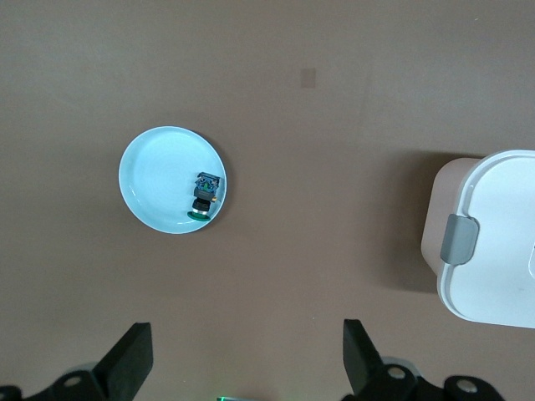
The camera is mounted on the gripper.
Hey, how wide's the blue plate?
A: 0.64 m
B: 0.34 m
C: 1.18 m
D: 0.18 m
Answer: D
